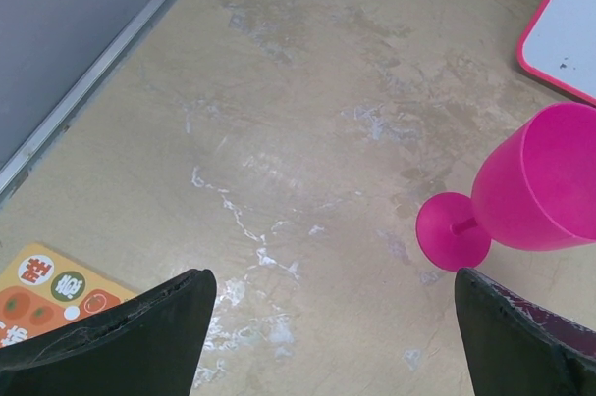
Forward distance along the gripper's axis, fingertips to the small orange card @ (46, 293)? (in centimeters) Digits only.
7.3

Which way must you shift to be aligned with the small orange card @ (46, 293): left or right?
left

